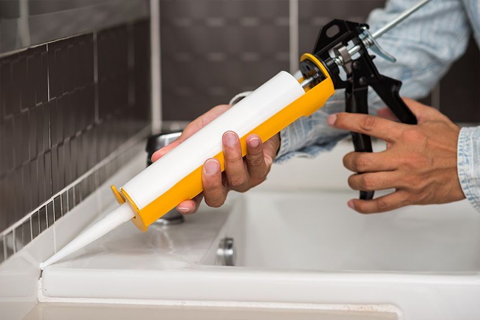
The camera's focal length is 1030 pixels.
distance from camera to the black gun handle at (358,138) ... 43.4 inches
depth excess of the metal faucet at (150,150) over the caulk tube nozzle at (93,233) ... 8.0 inches
point (139,33) depth value ... 56.3 inches
point (182,170) depth ... 37.6 inches
sensor-to-point (25,260) distance ... 37.9 inches
point (433,258) distance from lens ... 48.5 inches
the caulk tube nozzle at (93,233) to the black gun handle at (358,138) straight line ... 12.2 inches
